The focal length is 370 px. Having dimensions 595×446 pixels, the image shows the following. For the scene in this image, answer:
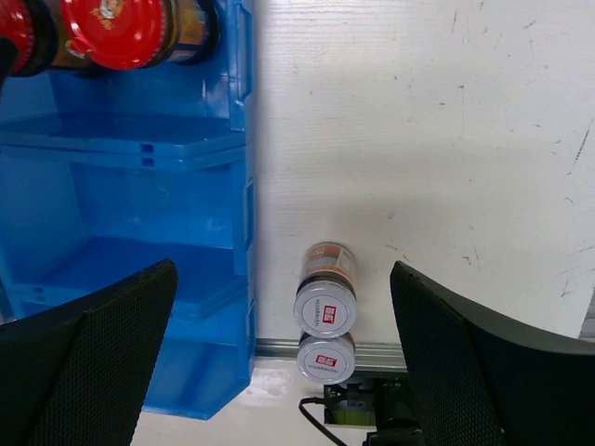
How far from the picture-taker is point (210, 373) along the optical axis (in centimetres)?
46.3

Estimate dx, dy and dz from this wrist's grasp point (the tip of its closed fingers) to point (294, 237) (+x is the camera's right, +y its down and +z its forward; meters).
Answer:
(0.002, -0.006, 0.281)

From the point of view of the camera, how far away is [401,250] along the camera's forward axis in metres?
0.422

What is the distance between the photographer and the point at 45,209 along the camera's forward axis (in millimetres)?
390

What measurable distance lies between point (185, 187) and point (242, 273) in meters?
0.120

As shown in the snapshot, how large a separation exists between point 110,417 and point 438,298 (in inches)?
3.75

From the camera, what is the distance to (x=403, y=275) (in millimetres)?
128

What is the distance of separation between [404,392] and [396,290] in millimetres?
396

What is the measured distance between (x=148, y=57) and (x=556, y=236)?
0.429m

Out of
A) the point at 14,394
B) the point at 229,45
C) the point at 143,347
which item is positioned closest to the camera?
the point at 14,394

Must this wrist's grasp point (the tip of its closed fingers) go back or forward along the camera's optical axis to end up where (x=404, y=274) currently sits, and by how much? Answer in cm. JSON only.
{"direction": "back", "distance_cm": 2.2}

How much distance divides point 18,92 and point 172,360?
0.349 m

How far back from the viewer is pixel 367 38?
33.6 centimetres

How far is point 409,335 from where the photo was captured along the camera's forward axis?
0.120 metres

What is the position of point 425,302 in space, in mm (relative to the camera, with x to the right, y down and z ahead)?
(37, 21, 105)

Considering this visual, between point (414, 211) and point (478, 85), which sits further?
point (414, 211)

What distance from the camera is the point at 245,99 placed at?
32.4 cm

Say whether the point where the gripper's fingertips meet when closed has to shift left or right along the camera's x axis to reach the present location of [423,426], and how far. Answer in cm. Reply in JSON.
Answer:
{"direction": "right", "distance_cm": 4.4}

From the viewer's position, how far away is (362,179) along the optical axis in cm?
39.2

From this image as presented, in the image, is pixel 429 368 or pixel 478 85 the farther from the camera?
pixel 478 85

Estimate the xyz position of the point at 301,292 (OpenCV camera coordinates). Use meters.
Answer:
(0.004, 0.062, 0.354)

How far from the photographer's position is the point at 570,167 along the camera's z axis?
1.190 feet

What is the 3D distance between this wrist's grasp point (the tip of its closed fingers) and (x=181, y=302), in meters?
0.231

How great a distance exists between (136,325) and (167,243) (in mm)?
354

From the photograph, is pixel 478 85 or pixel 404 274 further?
pixel 478 85

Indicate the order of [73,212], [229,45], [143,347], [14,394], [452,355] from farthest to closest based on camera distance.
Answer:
[73,212], [229,45], [143,347], [452,355], [14,394]

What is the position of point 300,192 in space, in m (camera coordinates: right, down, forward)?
(0.004, -0.040, 0.406)
